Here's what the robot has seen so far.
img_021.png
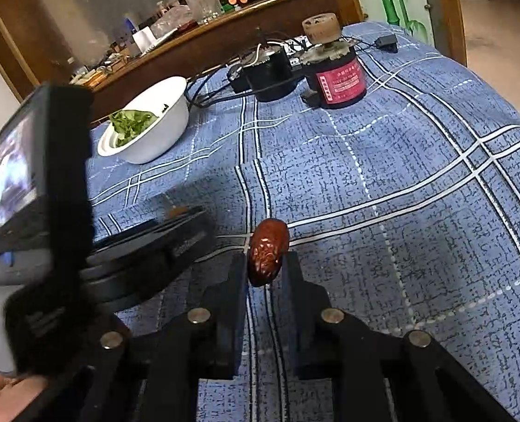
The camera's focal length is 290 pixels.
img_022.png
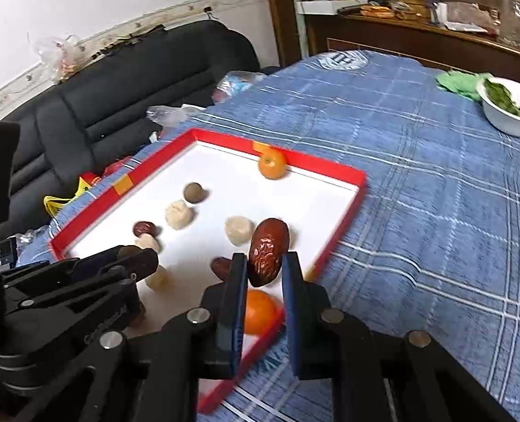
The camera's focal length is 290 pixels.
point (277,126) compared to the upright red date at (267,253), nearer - The upright red date at (267,253).
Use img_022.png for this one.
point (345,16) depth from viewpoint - 79.9 centimeters.
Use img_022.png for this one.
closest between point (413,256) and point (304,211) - Point (413,256).
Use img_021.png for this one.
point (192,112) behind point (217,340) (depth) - 30.1 centimeters.
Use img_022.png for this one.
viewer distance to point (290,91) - 49.5 centimeters.
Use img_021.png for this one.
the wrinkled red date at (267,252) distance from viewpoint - 11.8 centimeters.
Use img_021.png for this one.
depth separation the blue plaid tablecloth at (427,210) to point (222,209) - 7.5 centimeters.
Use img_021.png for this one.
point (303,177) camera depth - 19.4 centimeters.
